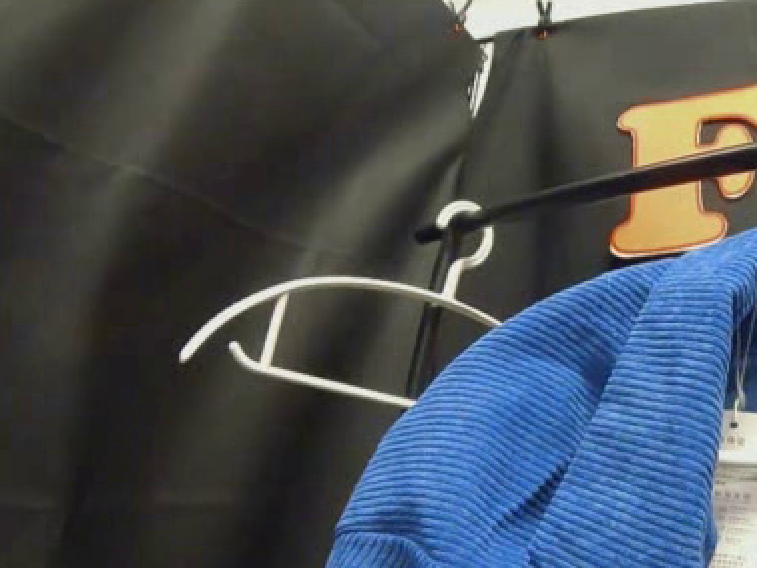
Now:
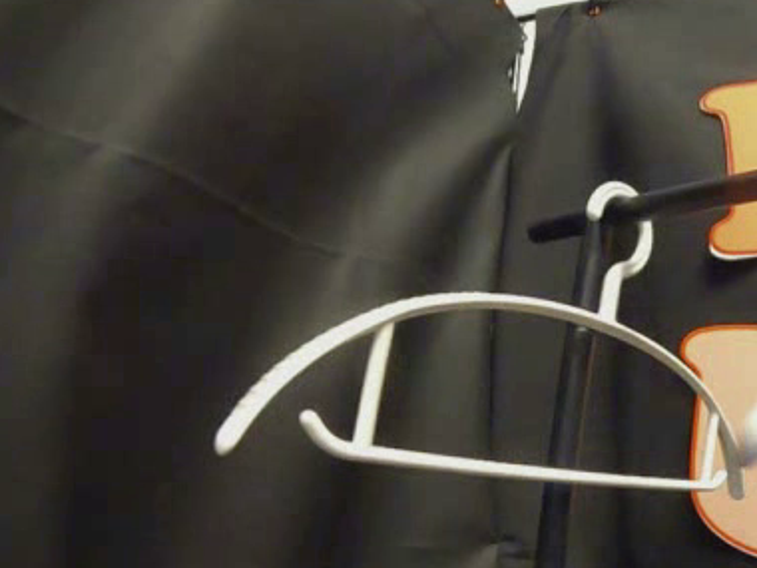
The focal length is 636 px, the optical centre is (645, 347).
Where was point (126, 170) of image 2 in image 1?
[139, 188]
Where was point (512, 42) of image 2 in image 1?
[472, 63]
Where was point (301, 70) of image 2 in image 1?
[274, 105]
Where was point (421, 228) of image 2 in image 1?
[377, 228]
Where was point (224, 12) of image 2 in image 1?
[210, 63]
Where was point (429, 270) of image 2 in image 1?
[382, 263]
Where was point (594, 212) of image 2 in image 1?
[443, 222]
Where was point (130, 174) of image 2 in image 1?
[142, 191]
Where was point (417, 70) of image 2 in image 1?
[374, 97]
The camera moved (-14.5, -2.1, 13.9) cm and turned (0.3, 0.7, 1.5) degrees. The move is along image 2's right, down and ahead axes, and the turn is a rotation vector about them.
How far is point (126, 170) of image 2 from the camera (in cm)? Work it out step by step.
In image 1: (139, 188)
Lens distortion: too large to triangulate
Depth ≈ 33.8 cm
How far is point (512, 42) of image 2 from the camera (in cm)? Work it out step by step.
In image 1: (472, 63)
Lens distortion: too large to triangulate
Depth ≈ 91.7 cm
